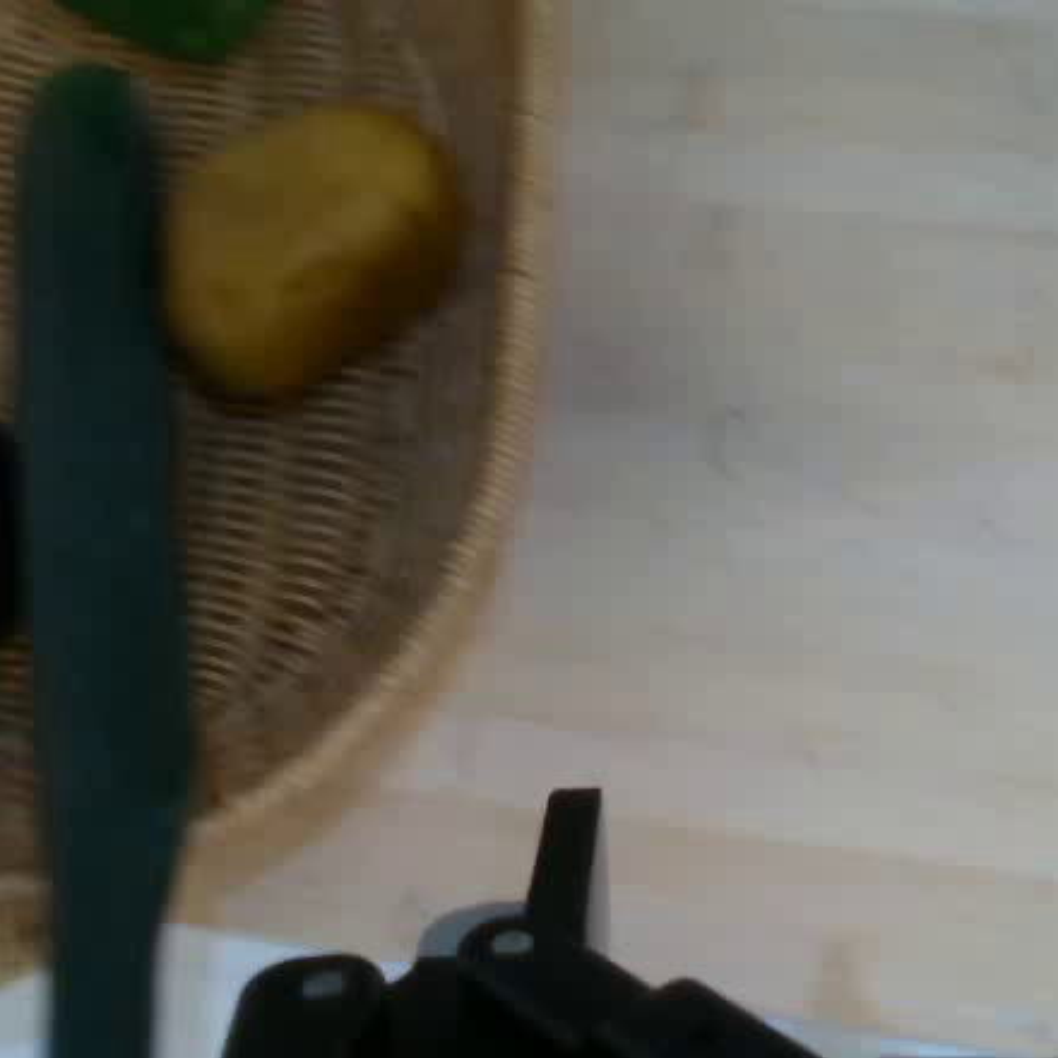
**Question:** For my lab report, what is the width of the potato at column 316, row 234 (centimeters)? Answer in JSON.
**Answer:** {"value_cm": 8.9}

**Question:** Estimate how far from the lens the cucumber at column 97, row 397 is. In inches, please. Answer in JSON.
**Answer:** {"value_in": 14.7}

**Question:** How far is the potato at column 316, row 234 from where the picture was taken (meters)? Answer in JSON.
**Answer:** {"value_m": 0.394}

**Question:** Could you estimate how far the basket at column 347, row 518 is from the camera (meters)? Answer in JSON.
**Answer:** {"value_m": 0.425}

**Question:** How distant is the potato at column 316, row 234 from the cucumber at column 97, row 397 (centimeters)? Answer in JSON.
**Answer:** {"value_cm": 7.2}

